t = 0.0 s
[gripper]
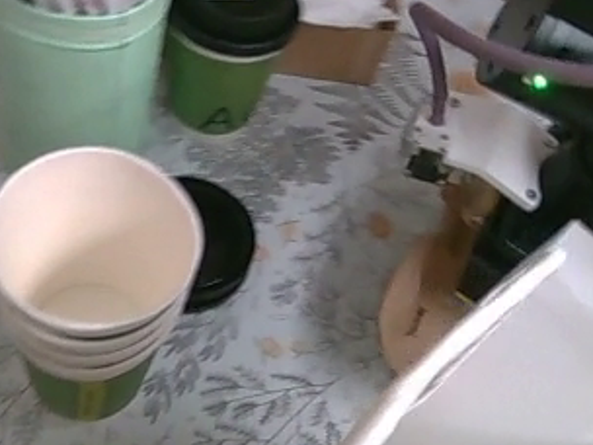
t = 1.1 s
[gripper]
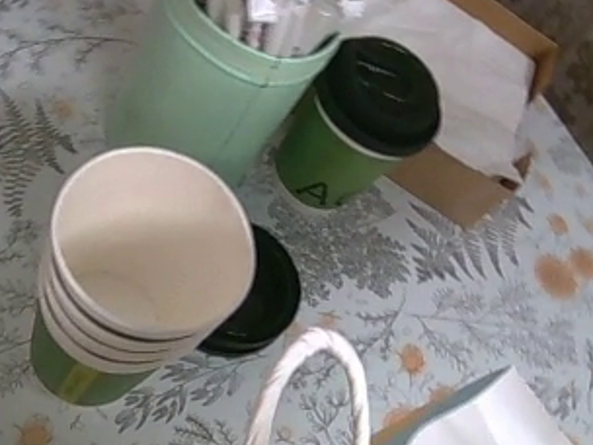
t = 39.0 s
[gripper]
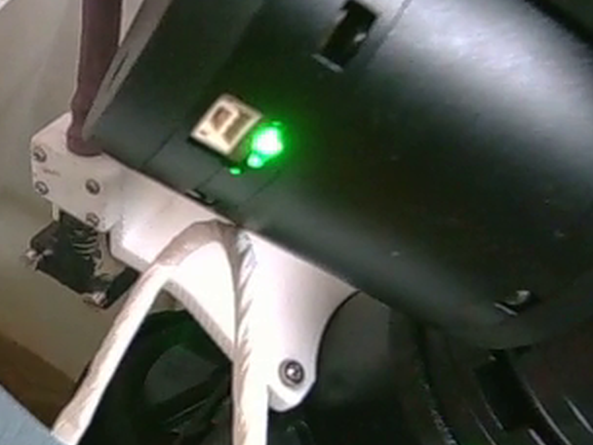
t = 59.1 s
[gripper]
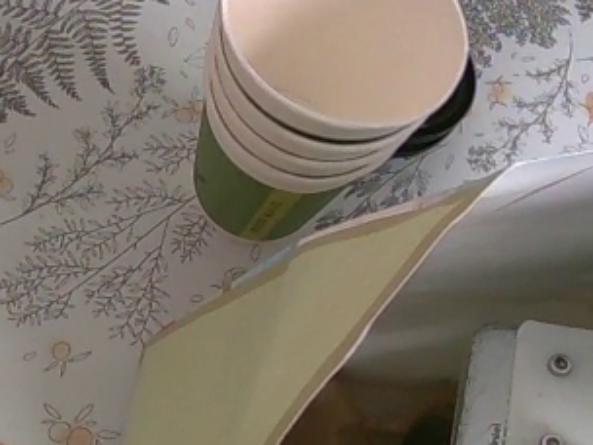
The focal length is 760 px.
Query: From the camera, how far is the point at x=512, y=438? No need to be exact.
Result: It's roughly 18 centimeters from the lens.
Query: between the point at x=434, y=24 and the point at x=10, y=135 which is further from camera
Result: The more distant is the point at x=10, y=135.
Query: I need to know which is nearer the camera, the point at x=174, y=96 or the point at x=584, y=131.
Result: I'd say the point at x=174, y=96.
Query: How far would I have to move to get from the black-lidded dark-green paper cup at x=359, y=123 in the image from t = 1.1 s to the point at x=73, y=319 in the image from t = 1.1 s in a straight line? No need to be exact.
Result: My estimate is 23 centimeters.
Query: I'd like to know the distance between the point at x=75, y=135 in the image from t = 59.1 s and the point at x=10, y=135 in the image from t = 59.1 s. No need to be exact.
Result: About 3 centimeters.
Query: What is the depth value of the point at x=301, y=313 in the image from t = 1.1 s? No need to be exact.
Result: 52 centimeters or so.
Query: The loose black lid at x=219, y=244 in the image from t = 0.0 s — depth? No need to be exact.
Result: It's roughly 47 centimeters from the lens.
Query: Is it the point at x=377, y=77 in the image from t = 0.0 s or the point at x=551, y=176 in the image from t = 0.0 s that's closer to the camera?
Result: It's the point at x=551, y=176 in the image from t = 0.0 s.
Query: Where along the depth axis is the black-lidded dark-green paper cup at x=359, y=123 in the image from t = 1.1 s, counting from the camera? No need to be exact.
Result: Close to 47 centimeters.
